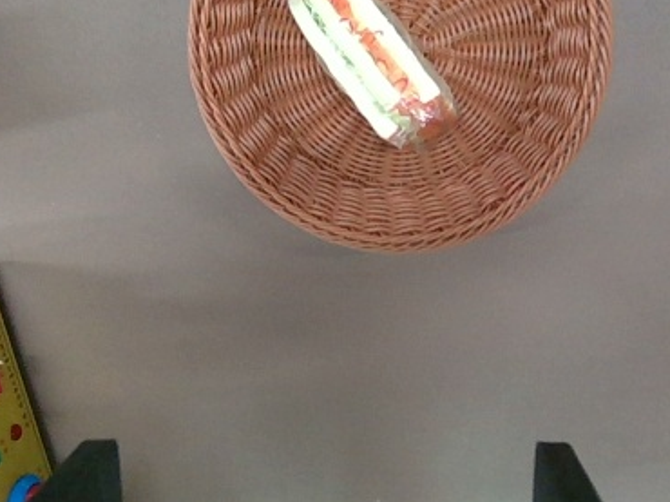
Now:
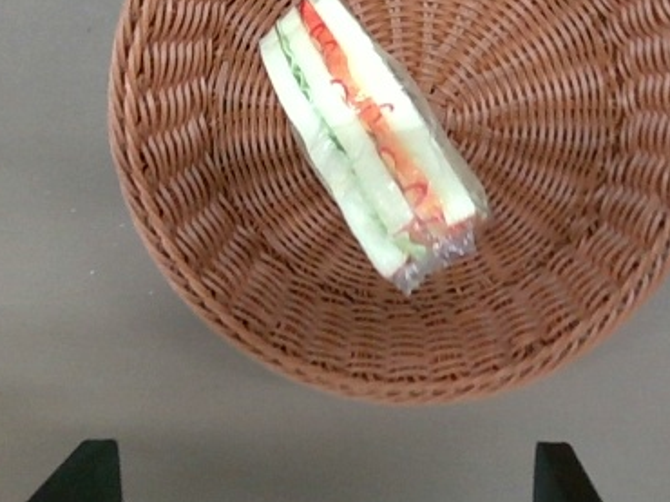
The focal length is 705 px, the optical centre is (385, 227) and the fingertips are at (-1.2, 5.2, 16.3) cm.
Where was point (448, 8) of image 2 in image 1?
out of view
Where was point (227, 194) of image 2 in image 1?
[270, 113]
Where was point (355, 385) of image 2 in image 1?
[371, 240]
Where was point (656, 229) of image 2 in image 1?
[573, 111]
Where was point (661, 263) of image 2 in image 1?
[579, 135]
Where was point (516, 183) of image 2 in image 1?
[476, 89]
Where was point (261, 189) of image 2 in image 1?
[295, 108]
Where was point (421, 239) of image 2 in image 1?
[407, 112]
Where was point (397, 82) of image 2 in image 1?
[384, 16]
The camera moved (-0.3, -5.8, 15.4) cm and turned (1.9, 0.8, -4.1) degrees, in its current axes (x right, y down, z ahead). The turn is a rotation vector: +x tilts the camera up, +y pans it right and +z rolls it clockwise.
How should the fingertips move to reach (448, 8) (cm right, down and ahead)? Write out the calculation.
Match in image 1: out of view, so can't triangulate
Estimated depth ≈ 35.7 cm
Right of the camera = (x - centre x) · depth / focal length = (448 - 385) · 35.7 / 705 = 3.2 cm
Down from the camera = (y - centre y) · depth / focal length = (8 - 227) · 35.7 / 705 = -11.1 cm
Offset = (right, down, depth) - fingertips = (3.2, -11.1, 35.7) - (-1.2, 5.2, 16.3) = (4.4, -16.3, 19.4) cm
Is that point where the fingertips would close? no
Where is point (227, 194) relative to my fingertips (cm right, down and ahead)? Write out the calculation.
Match in image 1: (270, 113)
Lens distortion: small
With the camera's turn undone = (270, 113) rotated by (-1.9, -0.8, 4.1) degrees = (268, 128)
Disparity in y = 128 - 194 = -66 px
Pixels from centre = 128 - 227 = -99 px
Depth = (focal length · move down - pixels from centre · move ahead) / disparity = (705 · (-5.8) - (-99) · 15.4) / (-66) = (-4089 - (-1524.6)) / (-66) = -2564.4 / (-66) = 38.9 cm
Right of the camera = (x - centre x) · depth / focal length = (227 - 385) · 38.9 / 705 = -8.7 cm
Down from the camera = (y - centre y) · depth / focal length = (194 - 227) · 38.9 / 705 = -1.8 cm
Offset = (right, down, depth) - fingertips = (-8.7, -1.8, 38.9) - (-1.2, 5.2, 16.3) = (-7.5, -7.0, 22.6) cm
Is that point where the fingertips would close? no
